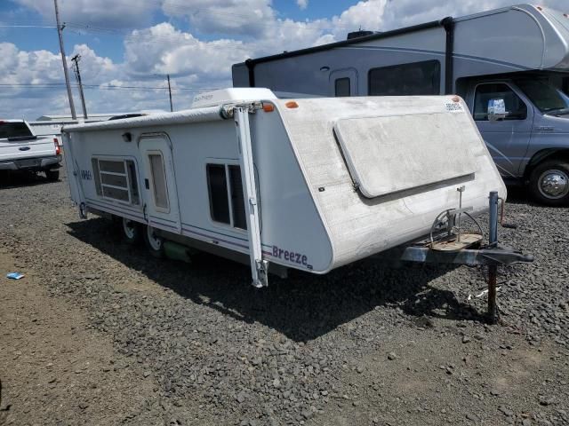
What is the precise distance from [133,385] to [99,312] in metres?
1.50

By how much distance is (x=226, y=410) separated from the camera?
313 cm

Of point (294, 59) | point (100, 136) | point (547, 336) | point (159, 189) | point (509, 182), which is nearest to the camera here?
point (547, 336)

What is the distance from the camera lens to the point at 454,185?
458cm

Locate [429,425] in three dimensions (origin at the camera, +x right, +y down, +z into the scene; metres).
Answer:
(0.87, 1.27, 2.87)

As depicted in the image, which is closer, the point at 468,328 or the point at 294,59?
the point at 468,328

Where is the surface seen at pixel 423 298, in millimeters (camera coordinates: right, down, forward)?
(1307, 806, 4523)

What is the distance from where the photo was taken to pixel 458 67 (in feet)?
26.0

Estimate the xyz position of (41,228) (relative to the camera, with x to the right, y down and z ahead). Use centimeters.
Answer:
(-428, 27, 847)

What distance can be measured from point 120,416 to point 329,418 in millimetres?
1354

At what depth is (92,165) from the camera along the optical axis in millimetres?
7180

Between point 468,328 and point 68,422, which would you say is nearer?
point 68,422

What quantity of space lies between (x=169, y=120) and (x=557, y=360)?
3958mm

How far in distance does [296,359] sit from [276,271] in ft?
2.76

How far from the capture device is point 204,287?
5.21 m

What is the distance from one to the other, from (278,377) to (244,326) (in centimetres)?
86

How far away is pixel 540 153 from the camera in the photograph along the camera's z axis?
7.69 m

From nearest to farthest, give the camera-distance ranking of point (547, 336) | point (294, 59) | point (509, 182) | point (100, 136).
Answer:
point (547, 336)
point (100, 136)
point (509, 182)
point (294, 59)

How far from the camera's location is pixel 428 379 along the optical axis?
3314 mm

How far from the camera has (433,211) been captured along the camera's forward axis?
14.1 ft

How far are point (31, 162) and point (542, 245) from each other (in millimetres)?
13199

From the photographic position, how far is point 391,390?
3.23 m

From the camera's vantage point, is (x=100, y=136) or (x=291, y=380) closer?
(x=291, y=380)
